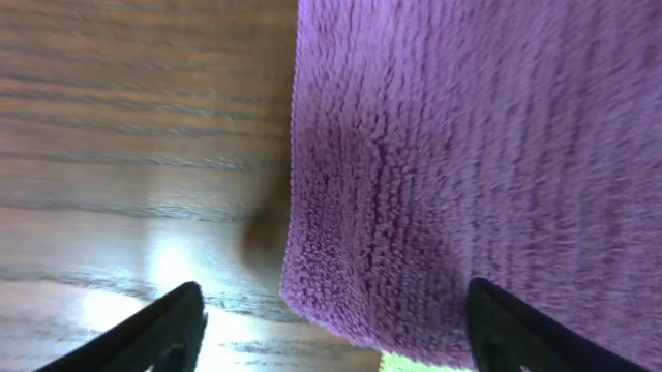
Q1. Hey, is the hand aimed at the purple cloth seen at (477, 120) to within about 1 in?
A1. No

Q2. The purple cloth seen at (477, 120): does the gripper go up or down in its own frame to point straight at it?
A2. Up

